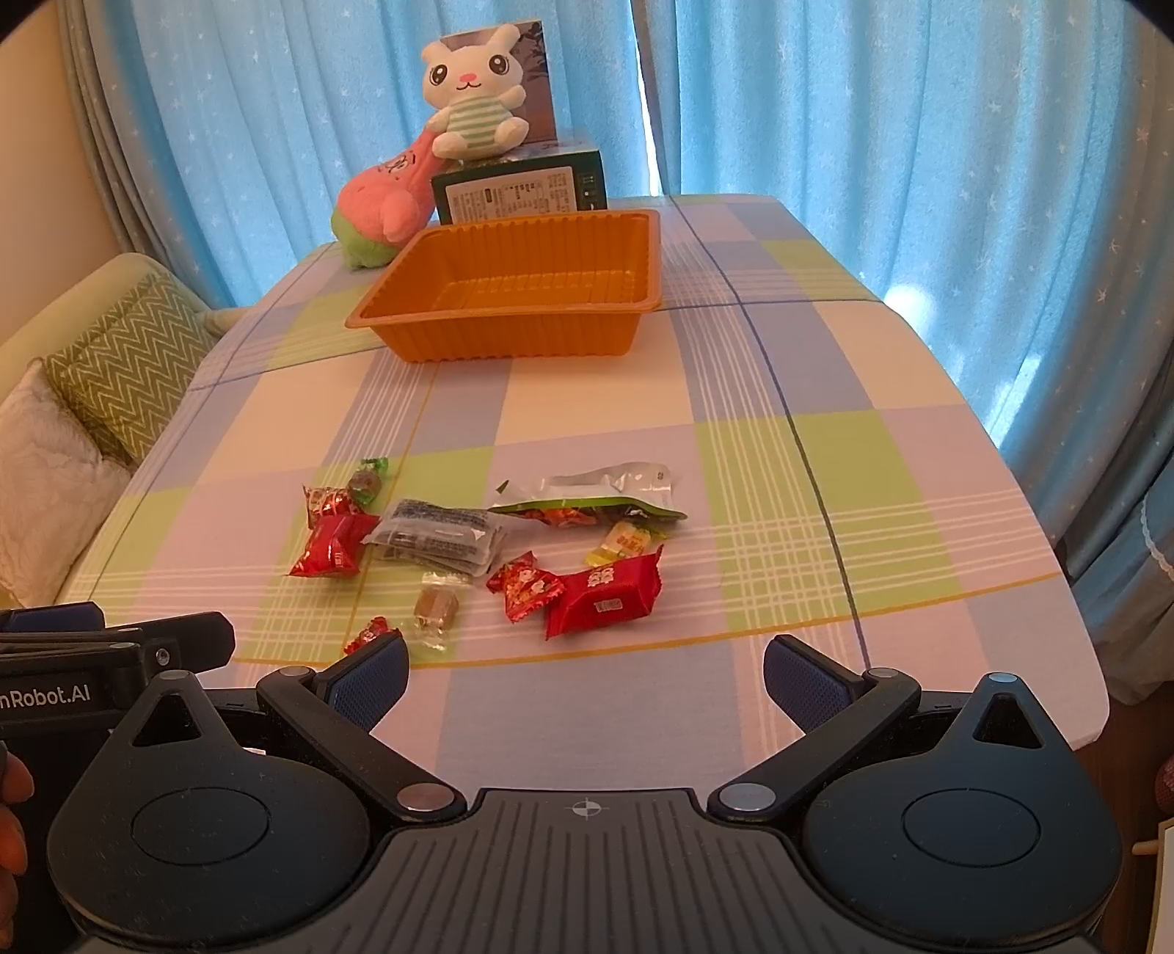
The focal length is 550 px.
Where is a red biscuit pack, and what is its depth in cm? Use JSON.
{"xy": [621, 591], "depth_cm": 27.3}
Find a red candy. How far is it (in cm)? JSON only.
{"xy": [527, 588], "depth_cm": 29.3}
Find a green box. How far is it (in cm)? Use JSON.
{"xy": [540, 177], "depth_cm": 56.8}
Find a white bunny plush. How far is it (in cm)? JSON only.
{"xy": [470, 84], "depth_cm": 50.2}
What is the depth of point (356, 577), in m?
0.333
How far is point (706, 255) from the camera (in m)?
0.599
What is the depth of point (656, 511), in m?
0.314
